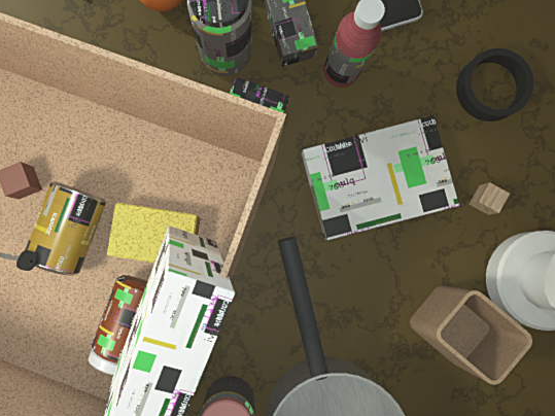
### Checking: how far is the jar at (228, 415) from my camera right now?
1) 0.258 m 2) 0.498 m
2

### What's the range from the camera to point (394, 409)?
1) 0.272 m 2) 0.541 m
2

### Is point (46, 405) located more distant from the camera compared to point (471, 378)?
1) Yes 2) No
2

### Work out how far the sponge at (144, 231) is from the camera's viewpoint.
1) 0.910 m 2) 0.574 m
2

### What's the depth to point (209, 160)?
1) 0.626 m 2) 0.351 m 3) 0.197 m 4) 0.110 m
1

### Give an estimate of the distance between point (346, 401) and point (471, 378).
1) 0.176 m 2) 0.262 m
1

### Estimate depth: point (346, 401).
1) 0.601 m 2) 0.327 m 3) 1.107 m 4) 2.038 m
1

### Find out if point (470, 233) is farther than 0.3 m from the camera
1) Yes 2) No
1

